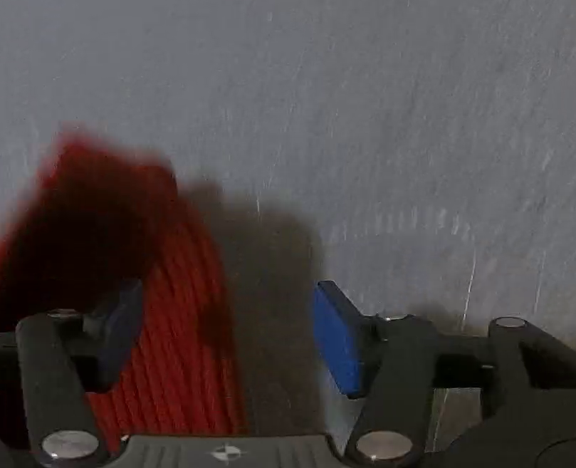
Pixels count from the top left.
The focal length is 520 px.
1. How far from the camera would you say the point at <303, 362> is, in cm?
The depth is 22.9 cm.
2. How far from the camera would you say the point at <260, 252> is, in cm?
The depth is 26.4 cm.
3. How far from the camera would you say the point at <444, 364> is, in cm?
The depth is 9.2 cm.
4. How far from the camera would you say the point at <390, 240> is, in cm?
The depth is 23.9 cm.
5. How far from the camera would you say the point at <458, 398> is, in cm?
The depth is 18.5 cm.
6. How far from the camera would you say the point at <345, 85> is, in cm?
The depth is 28.8 cm.
